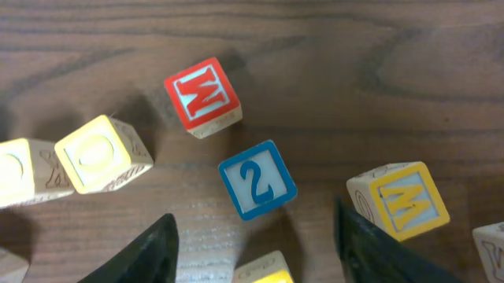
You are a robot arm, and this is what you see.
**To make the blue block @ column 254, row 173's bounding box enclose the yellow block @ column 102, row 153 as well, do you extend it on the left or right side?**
Left.

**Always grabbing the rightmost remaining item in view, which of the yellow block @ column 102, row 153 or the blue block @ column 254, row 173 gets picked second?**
The yellow block.

